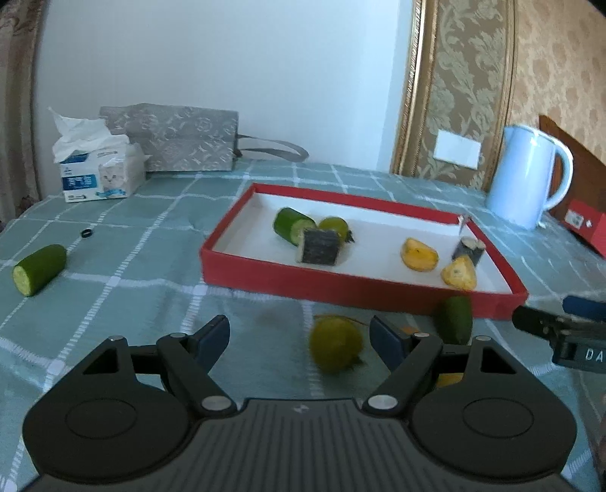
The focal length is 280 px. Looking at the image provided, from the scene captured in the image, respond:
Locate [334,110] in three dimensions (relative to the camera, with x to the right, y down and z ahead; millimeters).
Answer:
(96, -405, 734)

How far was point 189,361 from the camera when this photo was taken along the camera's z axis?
0.255 ft

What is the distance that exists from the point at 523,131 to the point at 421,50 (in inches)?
13.54

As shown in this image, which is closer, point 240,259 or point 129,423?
point 129,423

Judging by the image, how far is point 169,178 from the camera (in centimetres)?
46.8

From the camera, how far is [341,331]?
0.554ft

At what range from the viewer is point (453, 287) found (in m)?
0.266

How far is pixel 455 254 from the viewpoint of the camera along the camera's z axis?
30.9 cm

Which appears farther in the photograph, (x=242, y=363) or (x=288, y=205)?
(x=288, y=205)

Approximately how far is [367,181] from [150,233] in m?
0.435

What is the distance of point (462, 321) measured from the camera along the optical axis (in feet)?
0.629

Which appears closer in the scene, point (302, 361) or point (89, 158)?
point (302, 361)

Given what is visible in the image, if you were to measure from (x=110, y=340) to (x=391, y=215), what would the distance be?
14.25 inches

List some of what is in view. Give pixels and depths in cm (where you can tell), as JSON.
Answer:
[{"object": "red tray", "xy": [341, 290], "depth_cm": 22.0}, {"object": "round green fruit", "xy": [335, 226]}, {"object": "small black ring", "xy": [87, 233]}, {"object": "blurred yellow-green fruit", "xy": [335, 350], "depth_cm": 16.3}, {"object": "tissue box", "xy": [99, 178], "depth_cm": 34.2}]

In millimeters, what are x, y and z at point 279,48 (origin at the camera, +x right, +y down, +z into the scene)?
(-58, -560, 630)

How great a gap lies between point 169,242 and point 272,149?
0.408m

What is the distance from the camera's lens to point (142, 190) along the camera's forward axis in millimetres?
410

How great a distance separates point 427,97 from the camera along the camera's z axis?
638mm
